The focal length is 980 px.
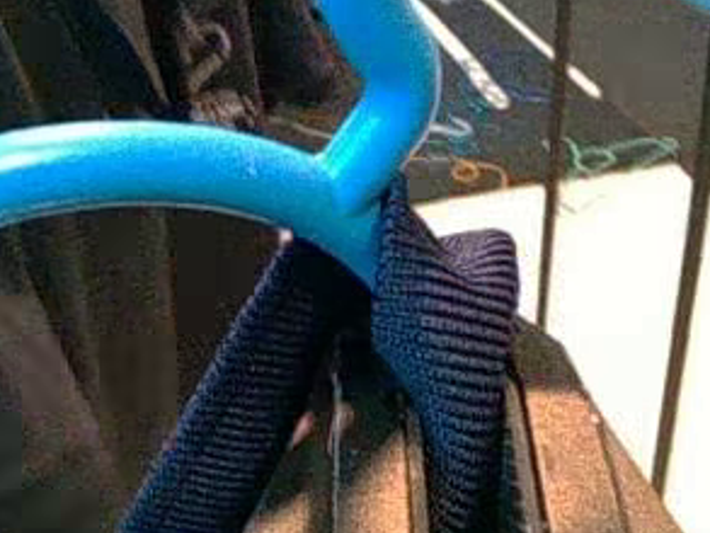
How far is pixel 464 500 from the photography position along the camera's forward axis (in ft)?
0.257

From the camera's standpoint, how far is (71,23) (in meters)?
0.470

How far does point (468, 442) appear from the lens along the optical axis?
3.09 inches

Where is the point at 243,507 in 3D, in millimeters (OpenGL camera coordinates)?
(-11, -23, -94)

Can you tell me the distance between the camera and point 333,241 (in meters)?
0.088

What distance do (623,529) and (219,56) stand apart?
50.8cm

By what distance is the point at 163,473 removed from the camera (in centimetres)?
9.9

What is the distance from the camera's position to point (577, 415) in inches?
3.14

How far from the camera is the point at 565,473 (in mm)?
75

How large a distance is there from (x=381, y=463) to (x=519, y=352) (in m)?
0.017

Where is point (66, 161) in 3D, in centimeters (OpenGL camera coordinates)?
(-2.3, 0.9, -7.9)

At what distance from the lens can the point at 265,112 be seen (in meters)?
0.629

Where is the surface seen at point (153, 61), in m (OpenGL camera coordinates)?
(-0.104, 0.106, -0.496)

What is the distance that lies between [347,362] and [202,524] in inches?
1.01

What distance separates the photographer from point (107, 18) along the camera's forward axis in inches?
18.73

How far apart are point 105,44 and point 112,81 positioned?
2.0 centimetres
